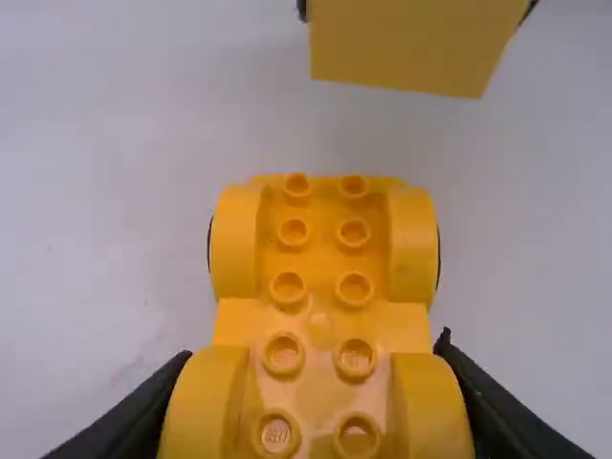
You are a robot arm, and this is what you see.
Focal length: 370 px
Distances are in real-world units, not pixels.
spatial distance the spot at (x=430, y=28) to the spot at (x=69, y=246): 0.13 meters.
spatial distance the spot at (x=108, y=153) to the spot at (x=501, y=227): 0.15 meters.
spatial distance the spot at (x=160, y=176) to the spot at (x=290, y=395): 0.10 meters.
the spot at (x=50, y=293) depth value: 0.12 meters.
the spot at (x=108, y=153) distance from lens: 0.15 meters.
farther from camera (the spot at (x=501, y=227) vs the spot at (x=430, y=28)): The spot at (x=501, y=227).
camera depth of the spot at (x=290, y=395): 0.08 meters.
